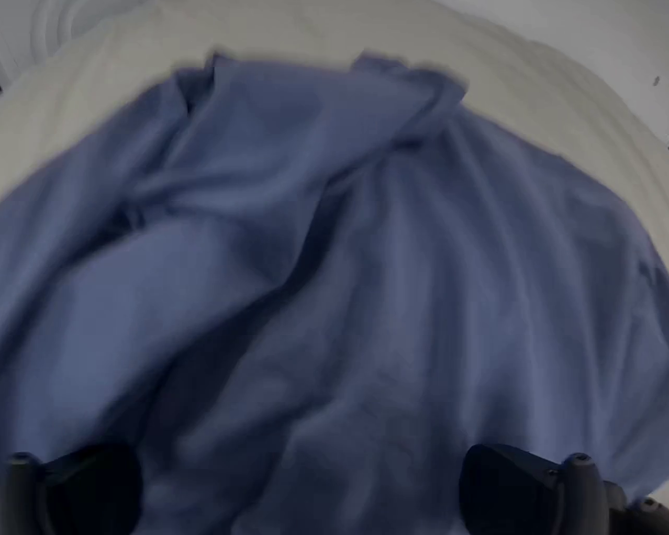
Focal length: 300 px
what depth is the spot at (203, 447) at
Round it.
About 7 cm.
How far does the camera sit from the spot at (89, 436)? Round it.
About 6 cm.
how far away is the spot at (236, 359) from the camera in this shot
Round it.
About 8 cm.
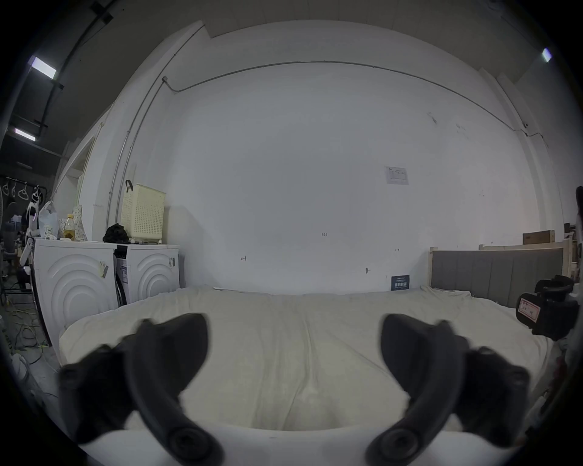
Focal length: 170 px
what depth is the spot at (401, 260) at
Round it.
About 122 cm.
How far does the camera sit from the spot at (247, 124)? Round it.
About 148 cm.
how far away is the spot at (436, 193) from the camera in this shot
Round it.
About 122 cm.
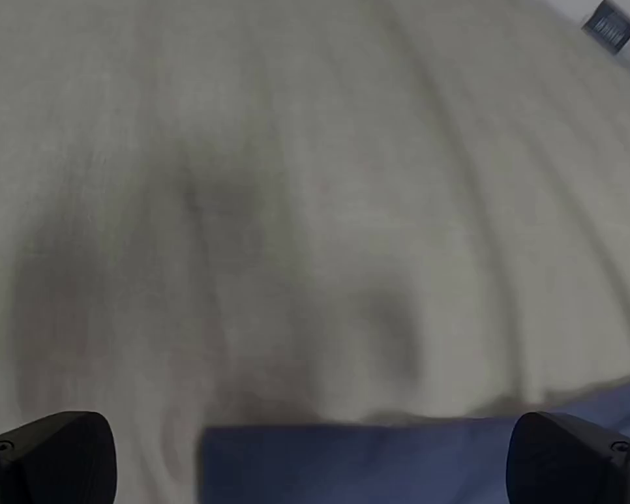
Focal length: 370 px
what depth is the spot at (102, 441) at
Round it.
About 8 cm.
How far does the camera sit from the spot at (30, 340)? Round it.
About 11 cm.
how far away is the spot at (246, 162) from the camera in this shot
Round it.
About 16 cm.
